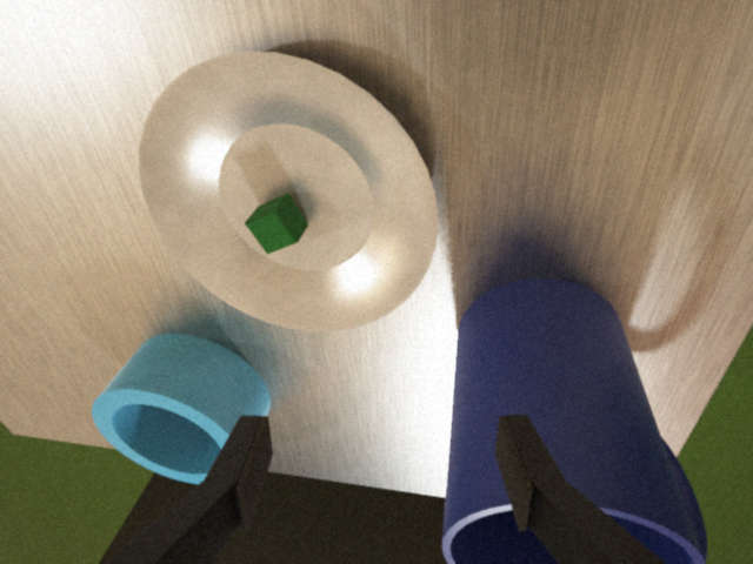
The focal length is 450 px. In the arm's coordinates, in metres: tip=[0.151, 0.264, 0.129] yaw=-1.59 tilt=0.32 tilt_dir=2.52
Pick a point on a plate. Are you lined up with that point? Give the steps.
Plate: pixel (307, 153)
Going straight down, the gripper lands at: (422, 245)
Gap right in the picture ≈ -0.054 m
Gap up in the picture ≈ 0.035 m
Picture right, in the arm's axes = (cos(yaw), sin(yaw)) = (cos(-1.59), sin(-1.59)) = (-0.019, -1.000)
Picture up, in the arm's axes = (-sin(yaw), cos(yaw)) = (1.000, -0.019)
Move = gap right · picture right + gap up · picture up = -0.054 · (-0.019, -1.000) + 0.035 · (1.000, -0.019) = (0.036, 0.053) m
Target = tip + move = (0.151, 0.264) + (0.036, 0.053) = (0.187, 0.317) m
Distance to move = √(0.036² + 0.053²) = 0.064 m
Lined up (within 0.02 m)? 0.064 ≥ 0.02, so no
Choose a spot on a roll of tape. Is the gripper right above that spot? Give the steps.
Roll of tape: pixel (186, 390)
Going straight down, the gripper lands at: (422, 245)
Gap right in the picture ≈ -0.133 m
Gap up in the picture ≈ -0.103 m
Picture right, in the arm's axes = (cos(yaw), sin(yaw)) = (cos(-1.59), sin(-1.59)) = (-0.019, -1.000)
Picture up, in the arm's axes = (-sin(yaw), cos(yaw)) = (1.000, -0.019)
Move = gap right · picture right + gap up · picture up = -0.133 · (-0.019, -1.000) + (-0.103) · (1.000, -0.019) = (-0.100, 0.135) m
Target = tip + move = (0.151, 0.264) + (-0.100, 0.135) = (0.051, 0.399) m
Distance to move = √((-0.100)² + 0.135²) = 0.168 m
Lined up (within 0.02 m)? 0.168 ≥ 0.02, so no
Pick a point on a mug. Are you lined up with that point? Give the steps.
Mug: pixel (578, 415)
Going straight down, the gripper lands at: (422, 245)
Gap right in the picture ≈ 0.063 m
Gap up in the picture ≈ -0.023 m
Picture right, in the arm's axes = (cos(yaw), sin(yaw)) = (cos(-1.59), sin(-1.59)) = (-0.019, -1.000)
Picture up, in the arm's axes = (-sin(yaw), cos(yaw)) = (1.000, -0.019)
Move = gap right · picture right + gap up · picture up = 0.063 · (-0.019, -1.000) + (-0.023) · (1.000, -0.019) = (-0.024, -0.063) m
Target = tip + move = (0.151, 0.264) + (-0.024, -0.063) = (0.127, 0.201) m
Distance to move = √((-0.024)² + (-0.063)²) = 0.067 m
Lined up (within 0.02 m)? 0.067 ≥ 0.02, so no
